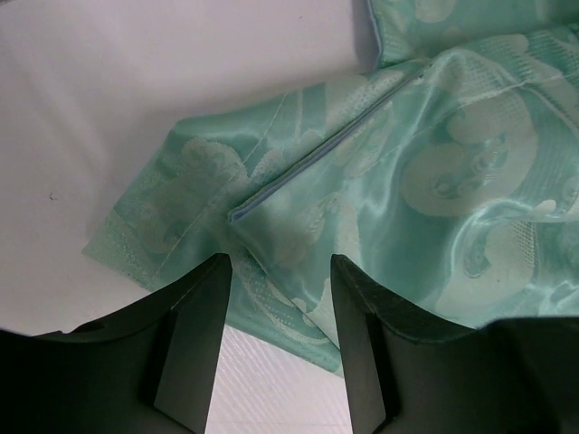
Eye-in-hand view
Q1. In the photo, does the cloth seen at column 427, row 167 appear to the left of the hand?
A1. No.

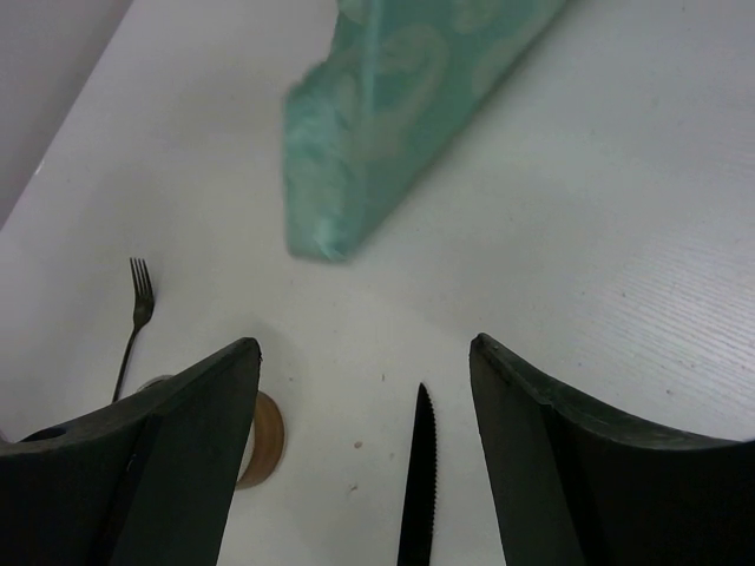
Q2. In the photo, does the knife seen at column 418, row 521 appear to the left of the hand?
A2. No.

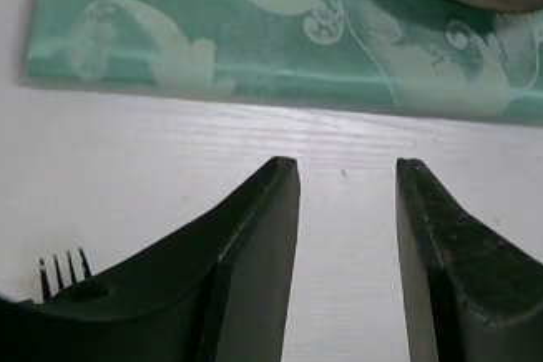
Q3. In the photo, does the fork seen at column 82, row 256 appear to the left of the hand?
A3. Yes.

